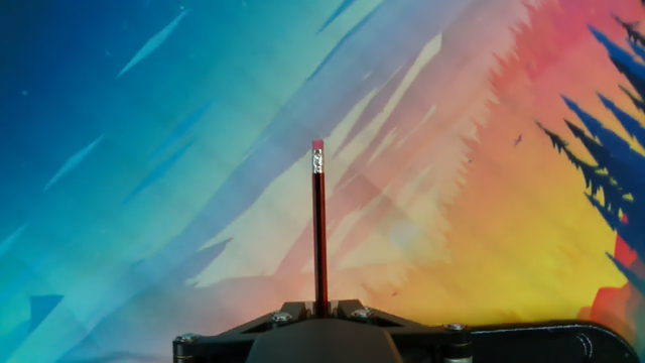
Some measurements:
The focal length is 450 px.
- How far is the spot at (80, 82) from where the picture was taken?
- Roughly 31.4 cm.
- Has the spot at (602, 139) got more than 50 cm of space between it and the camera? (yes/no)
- No.
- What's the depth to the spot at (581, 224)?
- Roughly 31.2 cm.
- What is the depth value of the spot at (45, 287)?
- Roughly 32.6 cm.
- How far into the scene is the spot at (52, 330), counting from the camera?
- Roughly 32.8 cm.
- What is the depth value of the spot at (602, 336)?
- Roughly 30.6 cm.
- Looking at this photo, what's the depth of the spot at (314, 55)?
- Roughly 30.7 cm.
